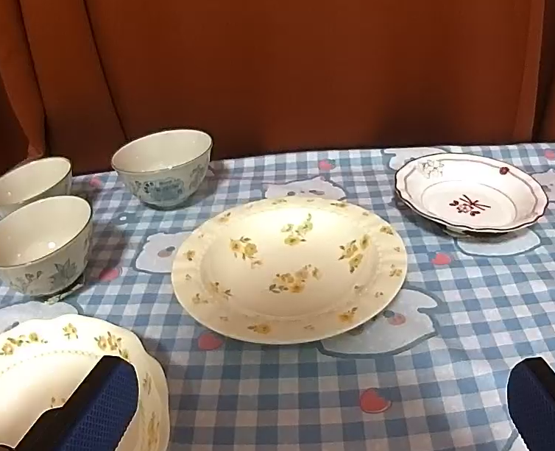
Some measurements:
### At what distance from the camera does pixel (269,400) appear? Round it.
About 0.31 m.

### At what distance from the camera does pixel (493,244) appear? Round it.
About 0.43 m.

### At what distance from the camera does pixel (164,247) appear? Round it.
About 0.48 m.

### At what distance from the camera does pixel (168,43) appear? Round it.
About 0.55 m.

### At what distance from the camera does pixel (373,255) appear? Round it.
About 0.39 m.

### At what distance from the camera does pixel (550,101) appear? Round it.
About 0.59 m.

